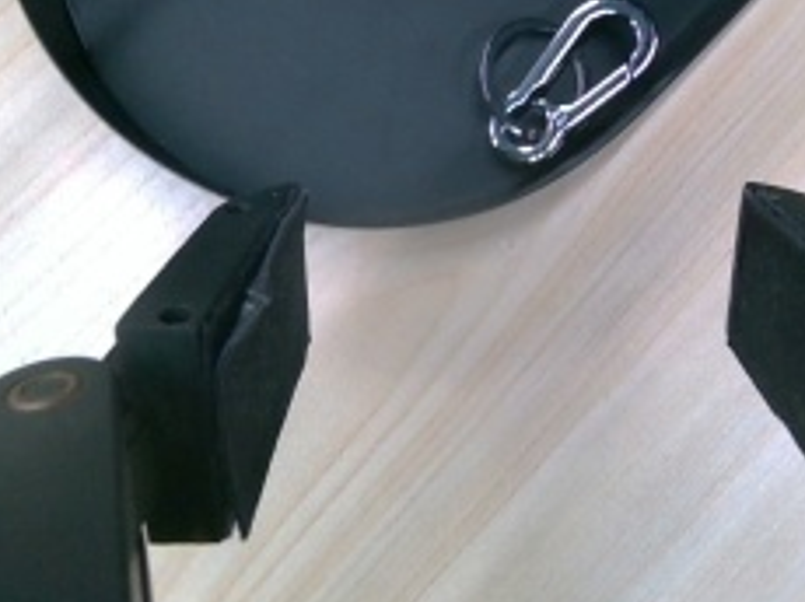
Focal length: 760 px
The maximum extent of the carabiner at (x=533, y=124) is roughly 1.9in.
A grasp on the carabiner at (x=533, y=124) requires a jaw opening of about 0.7in.
Relative to the camera, the carabiner at (x=533, y=124) sits at a depth of 7.4in.
